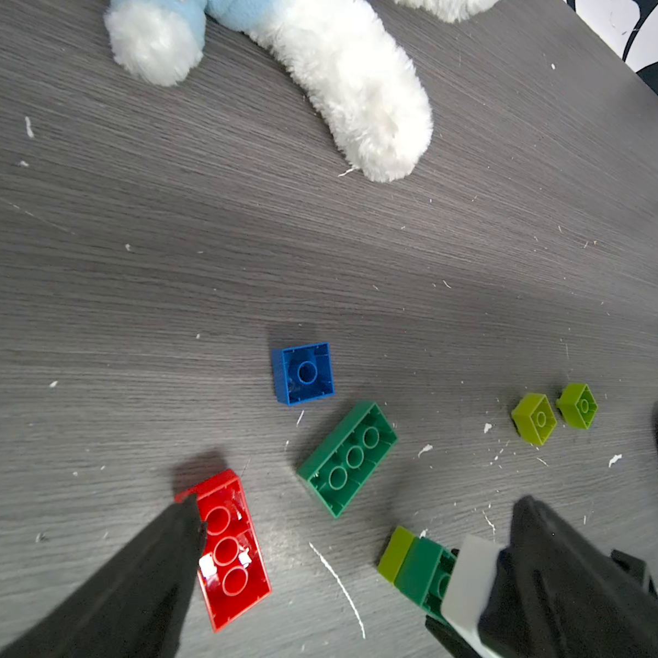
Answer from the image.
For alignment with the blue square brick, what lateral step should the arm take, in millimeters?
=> 29 to the left
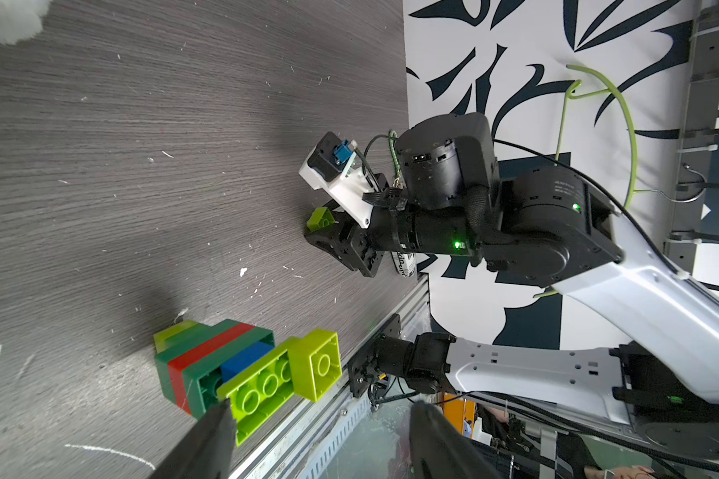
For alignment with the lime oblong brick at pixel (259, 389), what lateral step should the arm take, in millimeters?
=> 34 to the left
